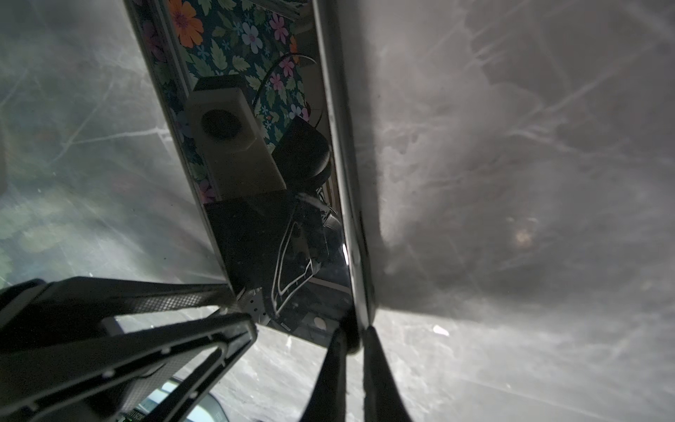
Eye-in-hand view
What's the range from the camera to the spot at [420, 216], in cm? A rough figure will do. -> 8
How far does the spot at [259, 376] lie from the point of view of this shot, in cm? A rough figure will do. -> 17
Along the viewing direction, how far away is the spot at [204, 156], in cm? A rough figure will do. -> 9
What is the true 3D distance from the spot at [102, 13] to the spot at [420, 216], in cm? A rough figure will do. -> 14
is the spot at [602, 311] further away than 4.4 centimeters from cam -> yes
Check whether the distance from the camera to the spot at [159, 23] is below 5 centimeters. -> no
